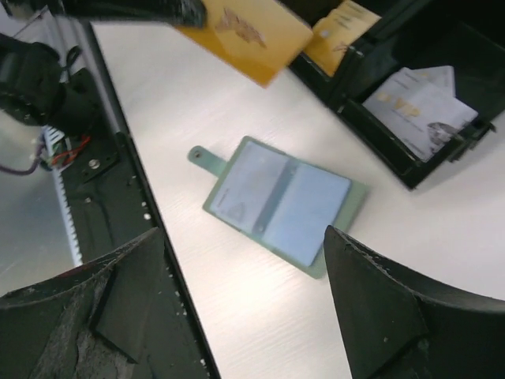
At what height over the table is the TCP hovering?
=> 18.7 centimetres
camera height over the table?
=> 32.7 centimetres
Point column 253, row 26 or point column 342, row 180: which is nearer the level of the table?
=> point column 342, row 180
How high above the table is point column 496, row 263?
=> 0.0 centimetres
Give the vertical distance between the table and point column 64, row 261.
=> 0.0 centimetres
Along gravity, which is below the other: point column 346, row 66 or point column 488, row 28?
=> point column 488, row 28
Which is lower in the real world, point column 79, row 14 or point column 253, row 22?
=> point column 253, row 22
